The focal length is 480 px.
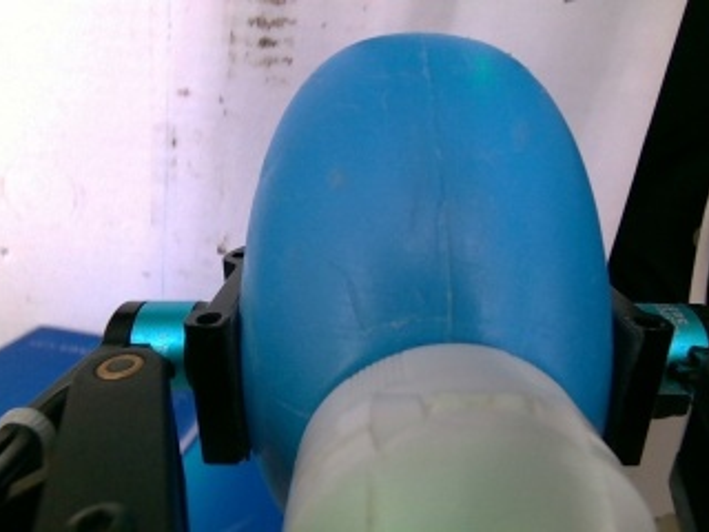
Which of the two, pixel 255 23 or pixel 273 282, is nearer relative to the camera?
pixel 273 282

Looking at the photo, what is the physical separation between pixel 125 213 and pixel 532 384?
321mm

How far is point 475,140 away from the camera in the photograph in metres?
0.081

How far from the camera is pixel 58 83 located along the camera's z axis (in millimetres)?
304

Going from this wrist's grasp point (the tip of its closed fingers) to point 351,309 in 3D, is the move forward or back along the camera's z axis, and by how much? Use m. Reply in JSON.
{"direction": "back", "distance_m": 0.039}

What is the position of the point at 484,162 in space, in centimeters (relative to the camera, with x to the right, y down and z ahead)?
(2.2, -1.7, 8.0)

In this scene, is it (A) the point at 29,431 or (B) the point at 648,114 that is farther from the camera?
(B) the point at 648,114

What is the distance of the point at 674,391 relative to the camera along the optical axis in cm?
8.3

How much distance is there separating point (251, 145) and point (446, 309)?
0.262m

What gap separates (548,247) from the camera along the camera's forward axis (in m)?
0.078

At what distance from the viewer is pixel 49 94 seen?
0.306 m

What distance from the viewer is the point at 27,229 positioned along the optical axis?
333mm

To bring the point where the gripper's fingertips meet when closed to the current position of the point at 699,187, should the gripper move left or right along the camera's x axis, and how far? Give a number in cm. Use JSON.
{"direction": "right", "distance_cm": 27.0}

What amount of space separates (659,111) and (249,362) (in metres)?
0.403

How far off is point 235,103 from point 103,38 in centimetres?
8.8

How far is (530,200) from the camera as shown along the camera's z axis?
0.261ft

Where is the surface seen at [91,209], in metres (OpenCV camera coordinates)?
(-0.177, -0.038, 0.326)

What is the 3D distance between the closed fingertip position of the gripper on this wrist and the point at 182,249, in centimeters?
25.4

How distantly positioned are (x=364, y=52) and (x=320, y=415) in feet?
0.222

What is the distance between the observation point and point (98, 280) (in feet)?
1.119

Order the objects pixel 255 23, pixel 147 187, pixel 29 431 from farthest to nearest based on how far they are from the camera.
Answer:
pixel 147 187, pixel 255 23, pixel 29 431

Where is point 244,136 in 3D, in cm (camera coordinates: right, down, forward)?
(-6.9, -8.2, 30.7)

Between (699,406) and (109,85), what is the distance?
0.337m

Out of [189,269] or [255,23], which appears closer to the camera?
[255,23]

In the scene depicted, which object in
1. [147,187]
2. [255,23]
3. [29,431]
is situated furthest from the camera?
[147,187]

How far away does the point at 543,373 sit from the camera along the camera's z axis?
7.5 cm

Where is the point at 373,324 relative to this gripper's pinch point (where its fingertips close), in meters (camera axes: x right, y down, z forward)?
(-0.009, 0.001, -0.040)
